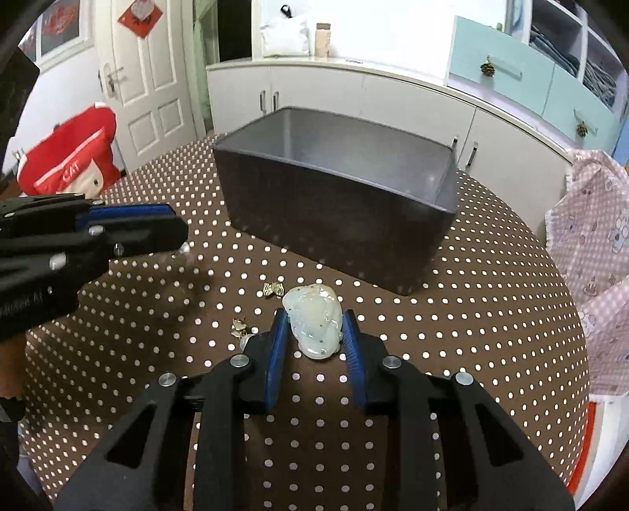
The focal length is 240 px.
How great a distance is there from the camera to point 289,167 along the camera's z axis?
11.4 cm

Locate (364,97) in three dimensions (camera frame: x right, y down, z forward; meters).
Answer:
(0.169, -0.526, 0.667)

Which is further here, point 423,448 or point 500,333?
point 500,333

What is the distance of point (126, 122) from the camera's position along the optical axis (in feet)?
3.59

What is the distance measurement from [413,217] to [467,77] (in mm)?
830

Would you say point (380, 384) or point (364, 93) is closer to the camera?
point (380, 384)

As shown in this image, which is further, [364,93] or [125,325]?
[364,93]

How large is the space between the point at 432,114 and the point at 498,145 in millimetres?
235

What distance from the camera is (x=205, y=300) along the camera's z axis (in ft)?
0.45

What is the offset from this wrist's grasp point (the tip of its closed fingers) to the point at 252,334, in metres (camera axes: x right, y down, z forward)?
(-0.033, 0.004, -0.008)

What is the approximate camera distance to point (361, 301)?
0.460 ft

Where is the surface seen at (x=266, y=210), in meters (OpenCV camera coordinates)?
(-0.029, -0.029, 0.145)

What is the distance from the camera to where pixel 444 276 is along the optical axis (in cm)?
15.3

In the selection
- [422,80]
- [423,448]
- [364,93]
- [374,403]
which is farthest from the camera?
[364,93]

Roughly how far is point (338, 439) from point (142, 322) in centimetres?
13.1

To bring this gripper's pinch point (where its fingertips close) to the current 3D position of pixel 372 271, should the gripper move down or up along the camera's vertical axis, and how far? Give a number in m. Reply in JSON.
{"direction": "up", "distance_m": 0.028}

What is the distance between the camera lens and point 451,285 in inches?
5.83

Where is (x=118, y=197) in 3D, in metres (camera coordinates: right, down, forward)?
(-0.224, -0.069, 0.209)

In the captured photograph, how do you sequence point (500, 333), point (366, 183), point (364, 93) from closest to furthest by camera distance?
point (366, 183) < point (500, 333) < point (364, 93)

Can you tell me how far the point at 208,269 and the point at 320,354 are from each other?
9.1 centimetres

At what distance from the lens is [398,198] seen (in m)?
0.10

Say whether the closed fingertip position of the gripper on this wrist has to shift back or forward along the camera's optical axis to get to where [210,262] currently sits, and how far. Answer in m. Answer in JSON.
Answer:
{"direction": "forward", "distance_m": 0.025}

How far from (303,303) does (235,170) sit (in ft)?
0.28

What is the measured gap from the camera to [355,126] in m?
0.17

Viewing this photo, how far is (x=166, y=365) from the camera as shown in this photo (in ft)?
0.35

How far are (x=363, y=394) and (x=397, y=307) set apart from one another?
0.262 ft

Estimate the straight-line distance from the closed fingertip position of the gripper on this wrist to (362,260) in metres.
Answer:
0.04
